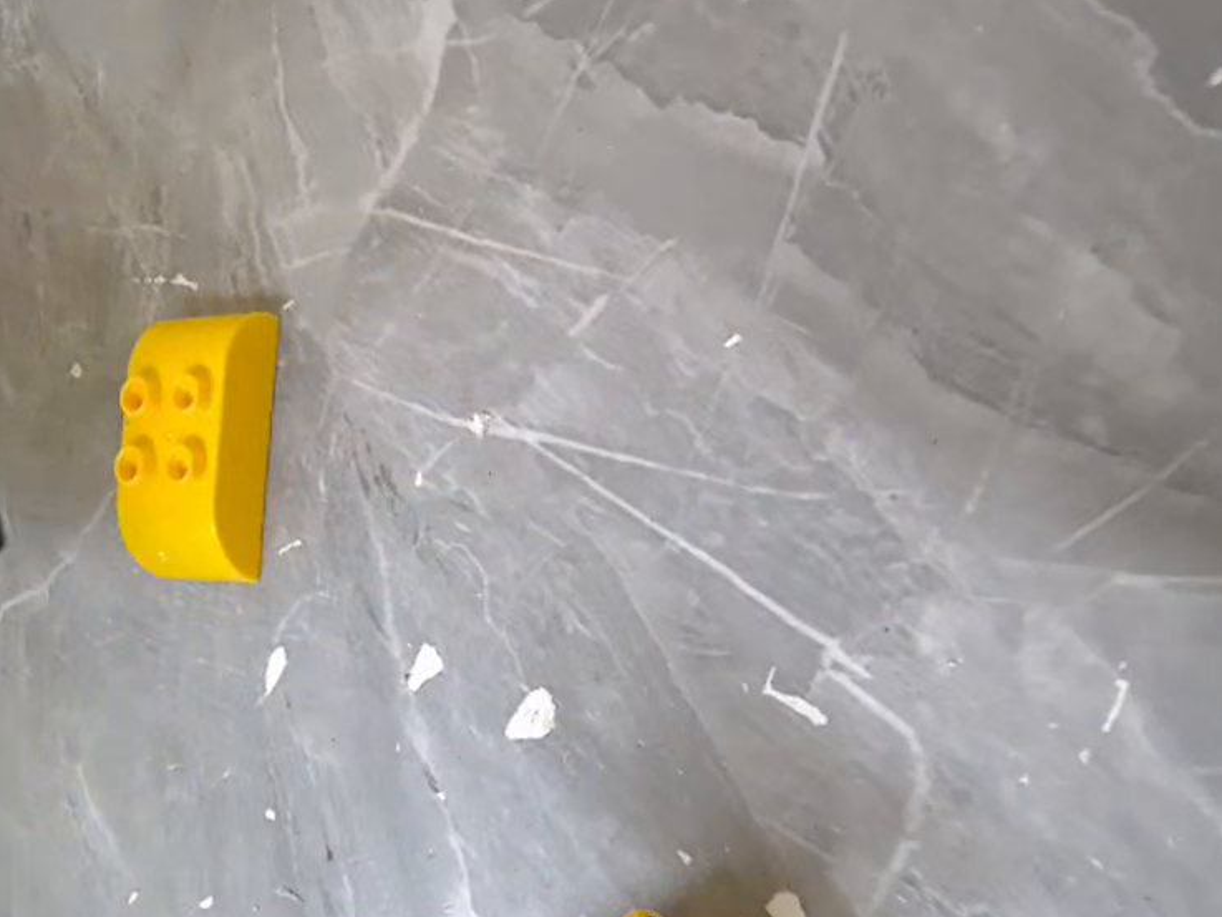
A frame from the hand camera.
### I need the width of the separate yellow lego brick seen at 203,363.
3.7 cm

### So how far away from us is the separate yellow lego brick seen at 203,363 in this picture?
26.9 cm

